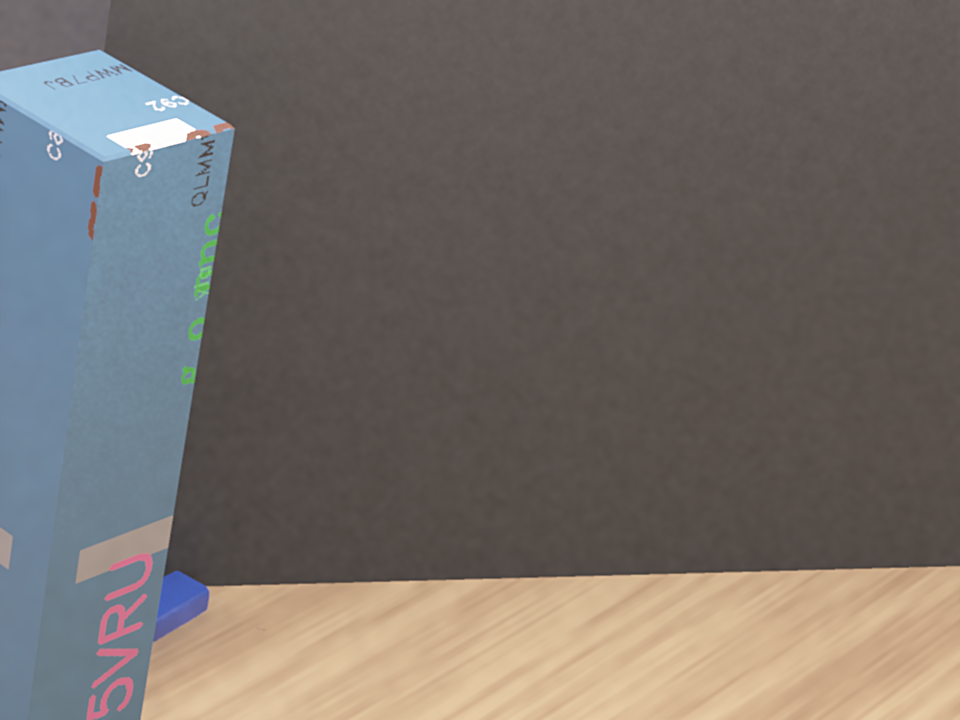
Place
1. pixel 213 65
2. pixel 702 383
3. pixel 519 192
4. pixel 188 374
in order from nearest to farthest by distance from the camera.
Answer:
pixel 188 374, pixel 213 65, pixel 519 192, pixel 702 383

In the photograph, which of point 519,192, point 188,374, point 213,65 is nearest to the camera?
point 188,374

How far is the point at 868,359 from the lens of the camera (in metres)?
0.836

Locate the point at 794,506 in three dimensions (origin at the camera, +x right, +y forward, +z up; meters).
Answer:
(0.093, 0.855, -0.043)

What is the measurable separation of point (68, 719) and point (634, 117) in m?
0.218

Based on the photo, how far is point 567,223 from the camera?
78.0 cm

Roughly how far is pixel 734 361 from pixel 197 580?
16.3 cm

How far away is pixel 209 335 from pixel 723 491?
0.558 feet

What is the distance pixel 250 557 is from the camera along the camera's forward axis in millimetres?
802

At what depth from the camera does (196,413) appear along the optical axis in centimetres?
77.2

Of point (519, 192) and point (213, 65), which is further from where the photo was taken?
point (519, 192)

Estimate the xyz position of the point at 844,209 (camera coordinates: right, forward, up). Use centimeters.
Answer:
(10.1, 80.7, 4.2)

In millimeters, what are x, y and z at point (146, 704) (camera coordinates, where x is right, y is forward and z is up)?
(-86, 748, -89)

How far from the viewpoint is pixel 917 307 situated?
2.731 ft

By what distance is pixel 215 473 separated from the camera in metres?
0.784

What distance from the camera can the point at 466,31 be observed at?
74.0 centimetres

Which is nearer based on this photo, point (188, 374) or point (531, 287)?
point (188, 374)

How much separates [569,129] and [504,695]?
0.502ft

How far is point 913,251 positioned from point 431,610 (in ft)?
0.557

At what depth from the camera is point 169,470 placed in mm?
681

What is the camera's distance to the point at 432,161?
0.756m

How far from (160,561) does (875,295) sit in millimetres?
239
